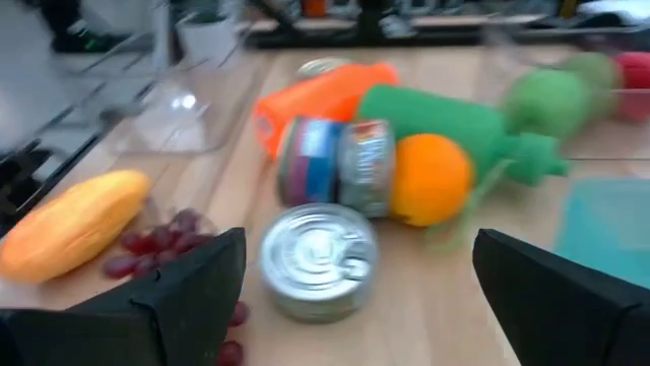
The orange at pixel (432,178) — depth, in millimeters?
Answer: 248 millimeters
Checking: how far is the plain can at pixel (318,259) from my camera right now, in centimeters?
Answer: 22.7 centimeters
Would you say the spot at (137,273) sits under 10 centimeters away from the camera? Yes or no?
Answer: no
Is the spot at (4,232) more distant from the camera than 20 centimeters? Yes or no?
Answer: yes
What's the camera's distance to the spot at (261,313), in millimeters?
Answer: 233 millimeters
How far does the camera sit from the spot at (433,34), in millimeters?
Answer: 599 millimeters
